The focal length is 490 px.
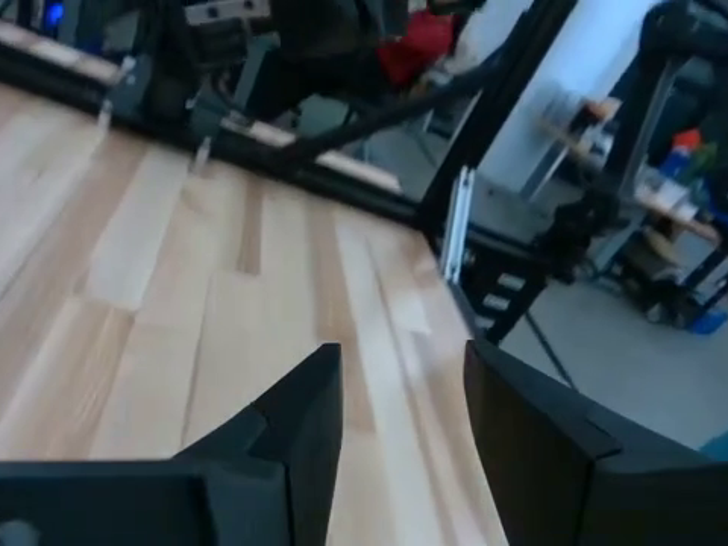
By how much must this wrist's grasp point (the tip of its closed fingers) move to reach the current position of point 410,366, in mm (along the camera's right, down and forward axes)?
(32, 63, 326)

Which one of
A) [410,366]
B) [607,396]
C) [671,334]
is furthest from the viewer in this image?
[671,334]

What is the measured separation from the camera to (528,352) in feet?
7.952

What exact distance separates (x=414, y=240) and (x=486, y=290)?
18.4 centimetres

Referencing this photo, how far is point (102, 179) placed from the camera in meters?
0.457

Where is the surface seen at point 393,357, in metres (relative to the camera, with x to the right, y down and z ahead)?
(0.026, 0.075, 0.436)

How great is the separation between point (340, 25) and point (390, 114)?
0.395m

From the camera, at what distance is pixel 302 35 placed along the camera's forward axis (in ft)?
0.908

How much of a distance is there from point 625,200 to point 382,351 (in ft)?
1.402

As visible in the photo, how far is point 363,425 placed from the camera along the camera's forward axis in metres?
0.353

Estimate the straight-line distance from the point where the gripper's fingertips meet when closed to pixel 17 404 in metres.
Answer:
0.244

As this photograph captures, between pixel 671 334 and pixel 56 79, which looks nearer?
pixel 56 79

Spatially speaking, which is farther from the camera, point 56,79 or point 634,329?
point 634,329

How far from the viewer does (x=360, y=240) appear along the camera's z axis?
0.597 meters

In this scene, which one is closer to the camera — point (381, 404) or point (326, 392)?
point (326, 392)

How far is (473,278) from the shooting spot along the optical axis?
0.771 metres

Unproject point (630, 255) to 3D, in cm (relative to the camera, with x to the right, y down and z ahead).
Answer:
(207.7, -13.5, 384.2)

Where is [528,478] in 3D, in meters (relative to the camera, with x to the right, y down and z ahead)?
(0.025, 0.032, 0.075)

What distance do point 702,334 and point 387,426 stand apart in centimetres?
451.7

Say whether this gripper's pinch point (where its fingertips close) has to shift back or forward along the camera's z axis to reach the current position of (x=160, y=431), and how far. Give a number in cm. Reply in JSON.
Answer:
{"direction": "forward", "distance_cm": 16.8}

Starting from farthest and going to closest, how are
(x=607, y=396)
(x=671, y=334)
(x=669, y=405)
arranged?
(x=671, y=334) > (x=669, y=405) > (x=607, y=396)

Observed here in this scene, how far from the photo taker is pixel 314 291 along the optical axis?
0.464 metres

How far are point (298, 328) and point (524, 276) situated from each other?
0.491m

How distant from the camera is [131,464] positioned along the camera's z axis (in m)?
0.036

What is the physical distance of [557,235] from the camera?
2.524 feet

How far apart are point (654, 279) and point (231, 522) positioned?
14.347ft

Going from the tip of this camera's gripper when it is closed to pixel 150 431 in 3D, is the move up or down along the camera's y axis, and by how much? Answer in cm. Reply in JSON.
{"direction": "down", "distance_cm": 7.0}
